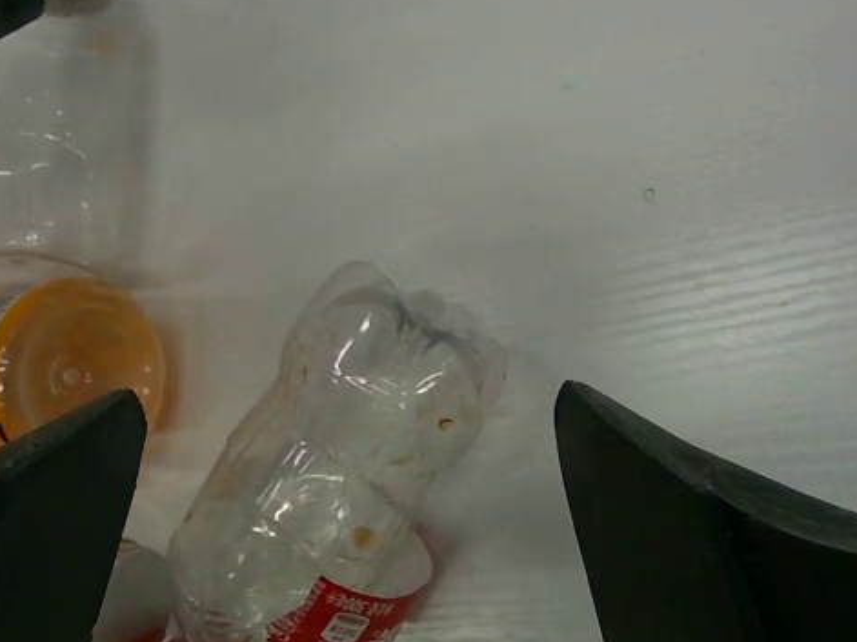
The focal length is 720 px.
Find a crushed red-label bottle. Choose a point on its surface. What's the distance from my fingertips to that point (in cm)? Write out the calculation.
Where the fingertips would meet: pixel (347, 405), depth ~ 14.9 cm
Crushed red-label bottle: pixel (335, 528), depth ~ 19.0 cm
Forward = object depth - fingertip depth = 19.0 - 14.9 = 4.1 cm
Right of the fingertips ~ -0.5 cm
Down from the fingertips ~ 3.8 cm
Straight-line distance = sqrt(forward**2 + right**2 + down**2) = sqrt(4.1**2 + (-0.5)**2 + 3.8**2) = 5.6 cm
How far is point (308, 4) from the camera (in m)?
0.28
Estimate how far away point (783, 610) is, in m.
0.07
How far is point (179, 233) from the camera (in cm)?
27.9
